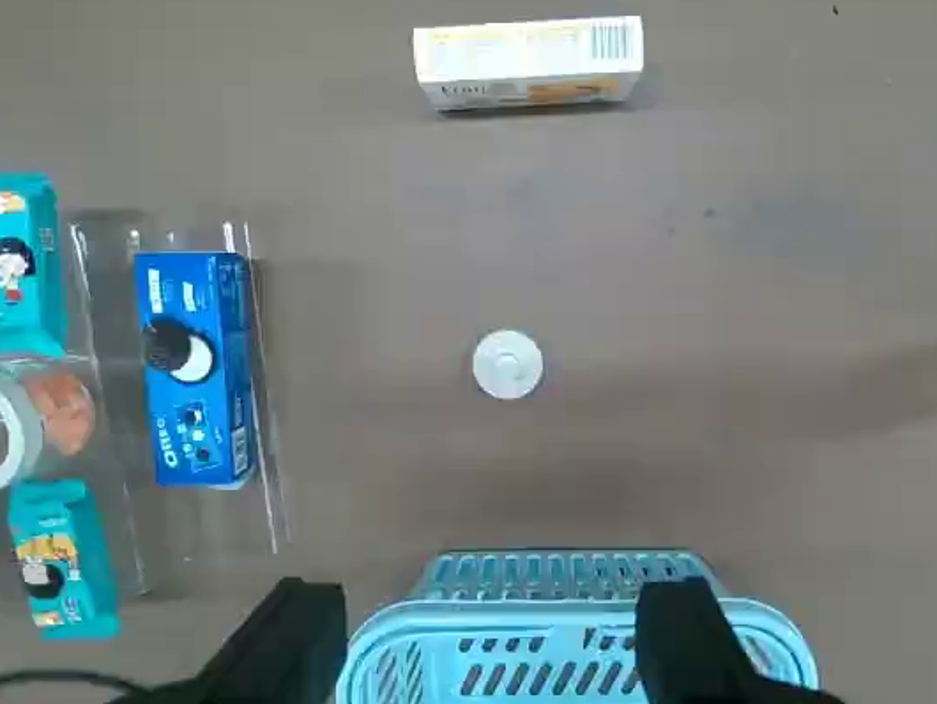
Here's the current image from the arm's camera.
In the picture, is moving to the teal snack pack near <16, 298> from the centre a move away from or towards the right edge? Away from
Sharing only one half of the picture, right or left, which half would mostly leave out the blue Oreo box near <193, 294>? Right
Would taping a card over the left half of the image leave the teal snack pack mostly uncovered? No
